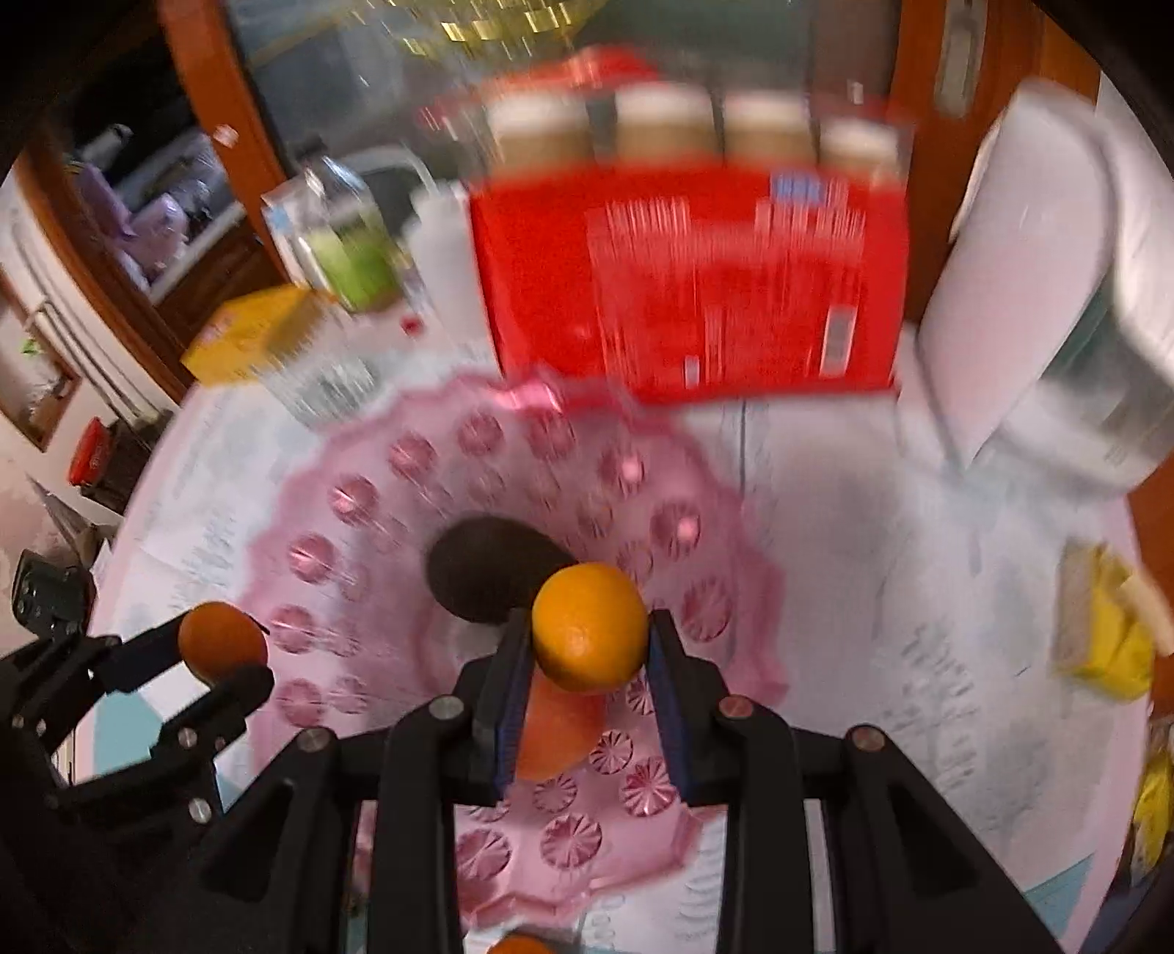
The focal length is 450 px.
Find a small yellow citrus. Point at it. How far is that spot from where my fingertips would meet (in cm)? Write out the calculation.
Where the fingertips would meet: at (592, 628), depth ~ 12.9 cm
Small yellow citrus: at (588, 617), depth ~ 10.3 cm
Forward = object depth - fingertip depth = 10.3 - 12.9 = -2.6 cm
Right of the fingertips ~ -0.1 cm
Down from the fingertips ~ -1.0 cm
Straight-line distance = sqrt(forward**2 + right**2 + down**2) = sqrt((-2.6)**2 + (-0.1)**2 + (-1.0)**2) = 2.8 cm
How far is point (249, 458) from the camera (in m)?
0.325
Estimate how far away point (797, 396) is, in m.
0.297
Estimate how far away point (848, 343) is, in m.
0.242
